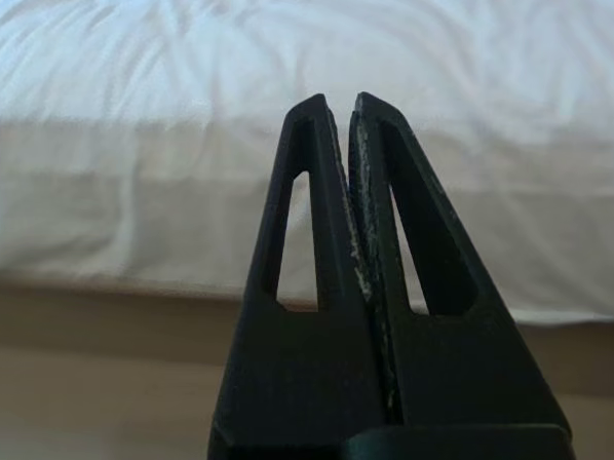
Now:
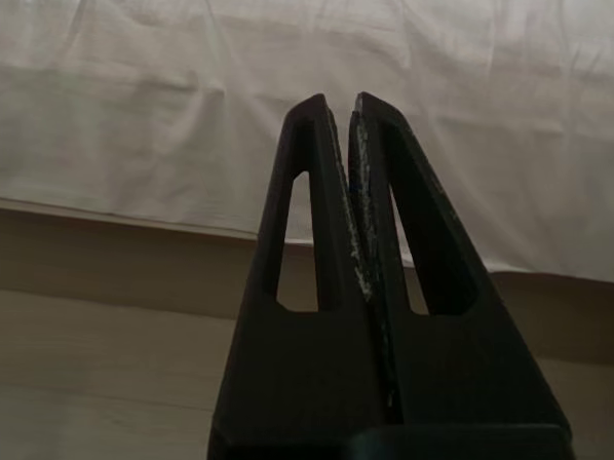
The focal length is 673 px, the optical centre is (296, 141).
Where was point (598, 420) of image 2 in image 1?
out of view
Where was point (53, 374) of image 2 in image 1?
[198, 433]
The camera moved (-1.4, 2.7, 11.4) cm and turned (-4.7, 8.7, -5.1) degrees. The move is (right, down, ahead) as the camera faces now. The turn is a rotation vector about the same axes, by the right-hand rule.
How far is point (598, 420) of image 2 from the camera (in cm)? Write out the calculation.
Same point in image 1: out of view, so can't triangulate
Depth by eye ≈ 86.1 cm
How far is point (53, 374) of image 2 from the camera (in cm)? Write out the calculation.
Same point in image 1: (198, 433)
Lens distortion: small
With the camera's turn undone = (198, 433) rotated by (4.7, -8.7, 5.1) degrees = (72, 365)
Shift in x = 72 - 53 = 19 px
Pixels from centre = 72 - 296 = -224 px
Depth = (focal length × move right - pixels from centre × move ahead) / shift = (673 × (-1.4) - (-224) × 11.4) / 19 = (-942.2 - (-2553.6)) / 19 = 1611.4 / 19 = 84.8 cm
